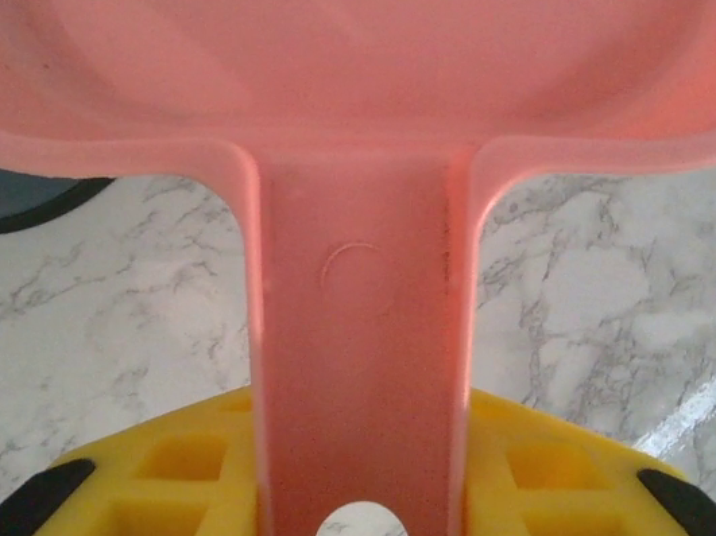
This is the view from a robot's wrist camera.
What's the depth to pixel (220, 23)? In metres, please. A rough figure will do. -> 0.09 m
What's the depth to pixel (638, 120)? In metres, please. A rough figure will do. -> 0.08 m
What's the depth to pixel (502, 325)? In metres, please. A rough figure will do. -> 0.28 m
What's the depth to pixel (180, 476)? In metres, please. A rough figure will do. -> 0.07 m
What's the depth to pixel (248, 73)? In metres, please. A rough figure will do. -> 0.09 m
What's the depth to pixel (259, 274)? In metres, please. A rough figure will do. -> 0.06 m
